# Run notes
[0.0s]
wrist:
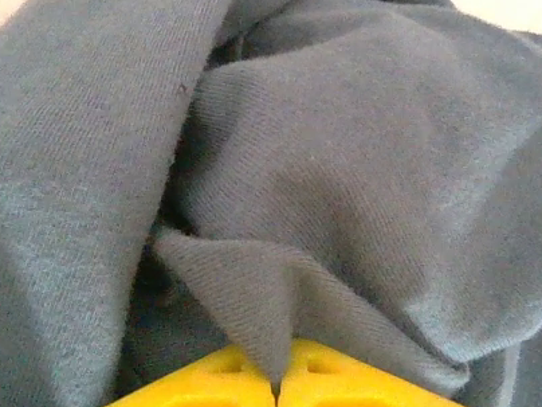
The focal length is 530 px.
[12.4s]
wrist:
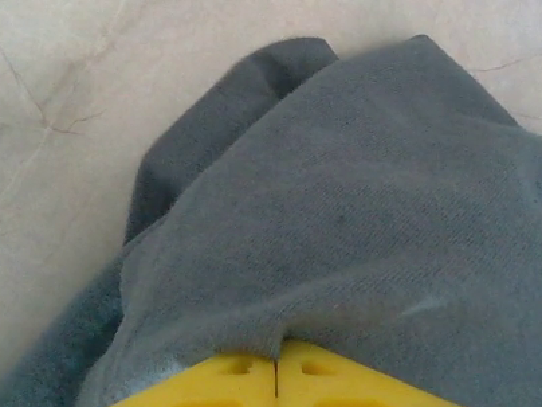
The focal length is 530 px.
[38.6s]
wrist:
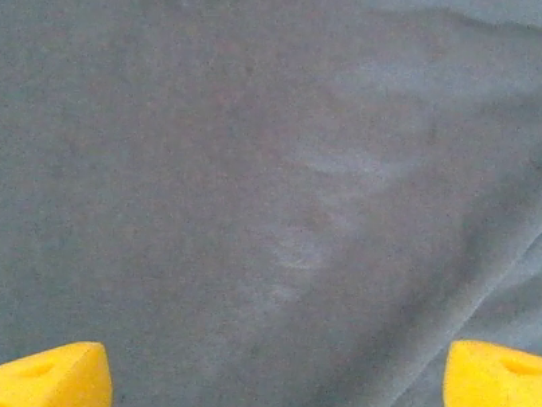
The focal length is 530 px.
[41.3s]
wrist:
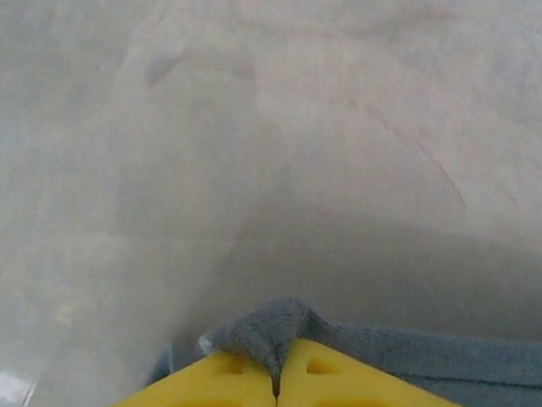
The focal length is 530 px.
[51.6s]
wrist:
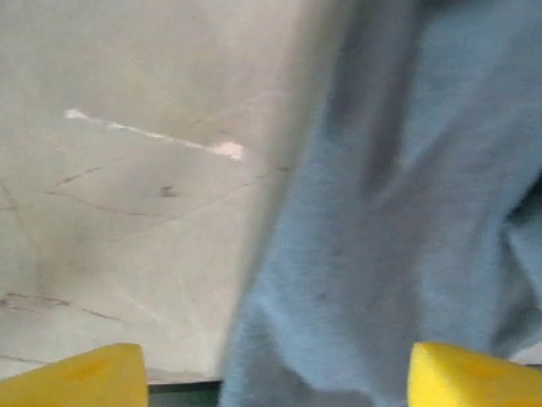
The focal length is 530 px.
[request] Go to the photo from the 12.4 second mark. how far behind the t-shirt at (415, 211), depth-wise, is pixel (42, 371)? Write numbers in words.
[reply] twenty-three millimetres
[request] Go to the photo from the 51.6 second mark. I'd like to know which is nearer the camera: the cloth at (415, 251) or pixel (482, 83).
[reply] pixel (482, 83)
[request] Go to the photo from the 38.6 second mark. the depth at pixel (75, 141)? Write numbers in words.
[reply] one hundred seventy-eight millimetres
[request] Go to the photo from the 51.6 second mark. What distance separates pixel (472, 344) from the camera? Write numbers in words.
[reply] one hundred eighty-five millimetres
